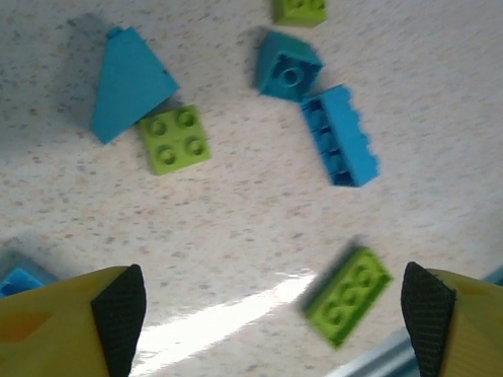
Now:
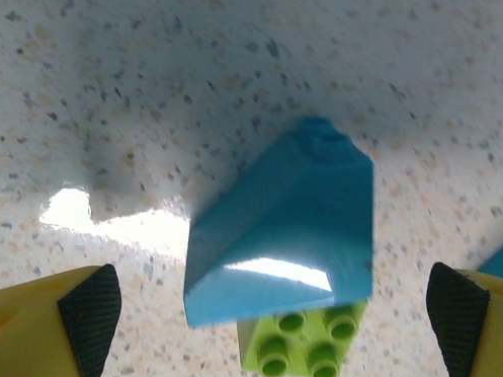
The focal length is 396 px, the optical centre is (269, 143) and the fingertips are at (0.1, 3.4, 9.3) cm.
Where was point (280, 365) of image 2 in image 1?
[173, 158]
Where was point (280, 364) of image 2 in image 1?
[173, 158]
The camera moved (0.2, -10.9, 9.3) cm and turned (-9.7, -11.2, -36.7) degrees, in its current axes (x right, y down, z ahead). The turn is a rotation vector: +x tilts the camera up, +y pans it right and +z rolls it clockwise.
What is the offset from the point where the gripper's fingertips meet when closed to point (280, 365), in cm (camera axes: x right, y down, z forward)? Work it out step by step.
Same point in image 1: (173, 158)
Lens distortion: small
Corrected for the turn = (173, 158) rotated by (9.7, 11.2, 36.7) degrees = (277, 59)
Disparity in y = 59 - 365 = -306 px
Pixels from centre = 59 - 143 = -84 px
Depth = (focal length · move down - pixels from centre · move ahead) / disparity = (396 · (-10.9) - (-84) · 9.3) / (-306) = (-4316.4 - (-781.2)) / (-306) = -3535.2 / (-306) = 11.6 cm
Right of the camera = (x - centre x) · depth / focal length = (280 - 269) · 11.6 / 396 = 0.3 cm
Down from the camera = (y - centre y) · depth / focal length = (365 - 143) · 11.6 / 396 = 6.5 cm
Offset = (right, down, depth) - fingertips = (0.3, 6.5, 11.6) - (0.1, 3.4, 9.3) = (0.2, 3.1, 2.3) cm
Between the fingers? no
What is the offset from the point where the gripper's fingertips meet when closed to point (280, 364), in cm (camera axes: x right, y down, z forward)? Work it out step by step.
Same point in image 1: (173, 158)
Lens distortion: small
Corrected for the turn = (173, 158) rotated by (9.7, 11.2, 36.7) degrees = (277, 59)
Disparity in y = 59 - 364 = -305 px
Pixels from centre = 59 - 143 = -84 px
Depth = (focal length · move down - pixels from centre · move ahead) / disparity = (396 · (-10.9) - (-84) · 9.3) / (-305) = (-4316.4 - (-781.2)) / (-305) = -3535.2 / (-305) = 11.6 cm
Right of the camera = (x - centre x) · depth / focal length = (280 - 269) · 11.6 / 396 = 0.3 cm
Down from the camera = (y - centre y) · depth / focal length = (364 - 143) · 11.6 / 396 = 6.5 cm
Offset = (right, down, depth) - fingertips = (0.3, 6.5, 11.6) - (0.1, 3.4, 9.3) = (0.2, 3.1, 2.3) cm
Between the fingers? no
